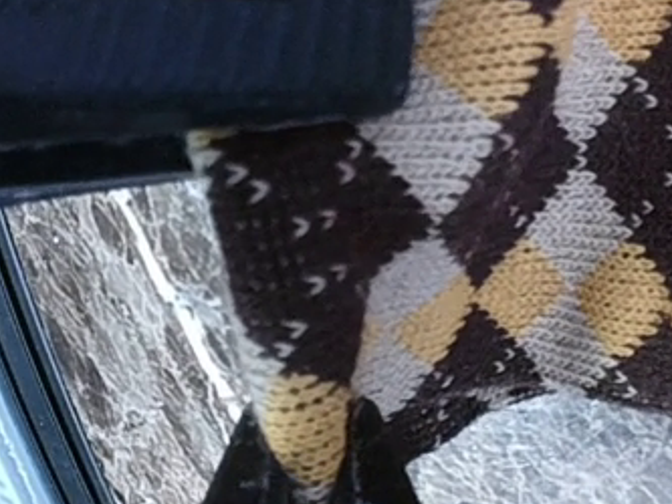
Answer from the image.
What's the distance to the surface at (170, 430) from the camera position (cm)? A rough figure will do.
It's 19 centimeters away.
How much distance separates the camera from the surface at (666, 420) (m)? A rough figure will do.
Looks like 0.10 meters.
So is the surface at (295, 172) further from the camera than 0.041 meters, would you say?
yes
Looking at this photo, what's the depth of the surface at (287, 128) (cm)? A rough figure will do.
It's about 6 centimeters away.
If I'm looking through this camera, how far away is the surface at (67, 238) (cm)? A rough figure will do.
I'd say 18 centimeters.
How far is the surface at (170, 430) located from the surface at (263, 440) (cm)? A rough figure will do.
That's roughly 13 centimeters.
